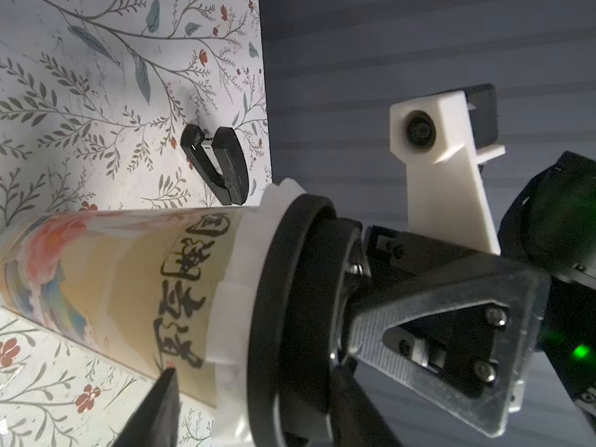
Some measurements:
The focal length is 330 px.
### Is the black lid near (290, 326) left or right of the gripper, and by how much in metres?
0.011 m to the right

### Please check if the fingers are aligned to the pale cream-yellow milk tea cup near (108, 281) within 0.02 m. True or false?
false

### In a straight line, how far is the leak-proof paper near (236, 311) from the fingertips in metres?
roughly 0.021 m

### So how far away from us is the pale cream-yellow milk tea cup near (108, 281) in this picture in metres?
roughly 0.122 m

### In the gripper's own coordinates, how far up or down is the black lid near (290, 326) from its approach axis in metres?
0.017 m up

